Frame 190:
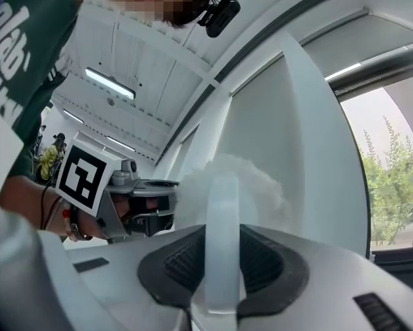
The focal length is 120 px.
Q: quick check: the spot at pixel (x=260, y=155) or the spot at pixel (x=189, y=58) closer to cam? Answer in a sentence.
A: In this photo, of the spot at pixel (x=260, y=155) and the spot at pixel (x=189, y=58), the one closer to the camera is the spot at pixel (x=260, y=155).
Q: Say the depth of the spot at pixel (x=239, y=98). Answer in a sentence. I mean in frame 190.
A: The distance between the camera and the spot at pixel (x=239, y=98) comes out to 111 centimetres.
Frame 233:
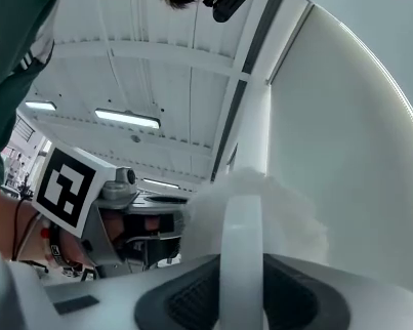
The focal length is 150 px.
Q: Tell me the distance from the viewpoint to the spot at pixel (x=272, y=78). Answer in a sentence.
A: The spot at pixel (x=272, y=78) has a depth from the camera of 120 centimetres.
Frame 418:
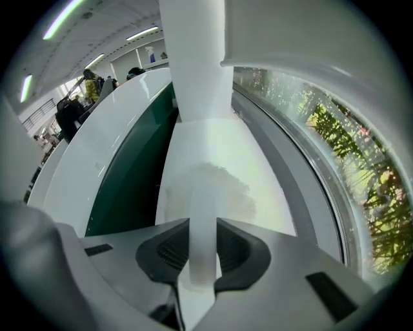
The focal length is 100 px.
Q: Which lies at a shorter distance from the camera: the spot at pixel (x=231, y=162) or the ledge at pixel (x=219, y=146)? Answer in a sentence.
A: Between the spot at pixel (x=231, y=162) and the ledge at pixel (x=219, y=146), the lens is nearest to the spot at pixel (x=231, y=162).
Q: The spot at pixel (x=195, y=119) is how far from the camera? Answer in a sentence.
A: The range from the camera to the spot at pixel (x=195, y=119) is 38 centimetres.
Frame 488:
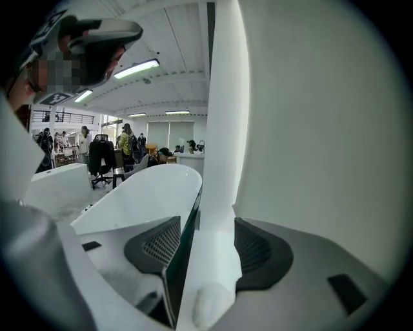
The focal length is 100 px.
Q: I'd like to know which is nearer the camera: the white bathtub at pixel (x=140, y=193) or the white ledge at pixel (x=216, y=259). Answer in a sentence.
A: Between the white bathtub at pixel (x=140, y=193) and the white ledge at pixel (x=216, y=259), the lens is nearest to the white ledge.
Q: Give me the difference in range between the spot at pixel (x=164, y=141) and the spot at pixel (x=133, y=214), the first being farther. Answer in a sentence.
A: Seen from the camera, the spot at pixel (x=164, y=141) lies further off than the spot at pixel (x=133, y=214) by about 537 centimetres.
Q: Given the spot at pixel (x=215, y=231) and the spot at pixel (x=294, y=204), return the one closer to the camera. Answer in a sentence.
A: The spot at pixel (x=215, y=231) and the spot at pixel (x=294, y=204) differ in depth, and the closer of them is the spot at pixel (x=294, y=204).
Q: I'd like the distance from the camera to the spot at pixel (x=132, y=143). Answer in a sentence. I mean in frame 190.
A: The photo places the spot at pixel (x=132, y=143) at a depth of 416 centimetres.
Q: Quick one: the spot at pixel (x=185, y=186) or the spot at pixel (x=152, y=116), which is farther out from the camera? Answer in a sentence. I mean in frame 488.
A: Looking at the spot at pixel (x=152, y=116) and the spot at pixel (x=185, y=186), the one further back is the spot at pixel (x=152, y=116).
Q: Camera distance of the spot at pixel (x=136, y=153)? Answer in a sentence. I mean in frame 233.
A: The spot at pixel (x=136, y=153) appears at a camera distance of 421 centimetres.
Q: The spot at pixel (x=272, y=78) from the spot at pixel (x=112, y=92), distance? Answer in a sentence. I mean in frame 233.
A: From the spot at pixel (x=272, y=78) to the spot at pixel (x=112, y=92) it is 241 centimetres.
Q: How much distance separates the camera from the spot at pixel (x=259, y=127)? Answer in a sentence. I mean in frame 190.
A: The spot at pixel (x=259, y=127) lies at roughly 65 centimetres from the camera.
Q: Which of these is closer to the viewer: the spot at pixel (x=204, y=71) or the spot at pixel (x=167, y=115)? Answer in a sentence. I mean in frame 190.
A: Of the spot at pixel (x=204, y=71) and the spot at pixel (x=167, y=115), the one in front from the camera's view is the spot at pixel (x=204, y=71).
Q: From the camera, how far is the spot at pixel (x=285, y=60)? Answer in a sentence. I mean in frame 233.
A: Measured from the camera, the spot at pixel (x=285, y=60) is 98 centimetres away.
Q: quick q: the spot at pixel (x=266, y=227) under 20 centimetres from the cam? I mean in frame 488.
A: yes
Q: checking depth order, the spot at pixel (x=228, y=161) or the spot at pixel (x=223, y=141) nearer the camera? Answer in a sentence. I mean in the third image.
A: Comparing how far the spot at pixel (x=228, y=161) and the spot at pixel (x=223, y=141) are from the camera, the nearer is the spot at pixel (x=228, y=161).
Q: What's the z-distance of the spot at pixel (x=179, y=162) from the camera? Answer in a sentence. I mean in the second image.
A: The distance between the lens and the spot at pixel (x=179, y=162) is 413 centimetres.
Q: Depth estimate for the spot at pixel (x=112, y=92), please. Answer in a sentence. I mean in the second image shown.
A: The distance between the lens and the spot at pixel (x=112, y=92) is 233 centimetres.
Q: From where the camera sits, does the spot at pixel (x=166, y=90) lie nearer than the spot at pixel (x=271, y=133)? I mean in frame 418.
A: no
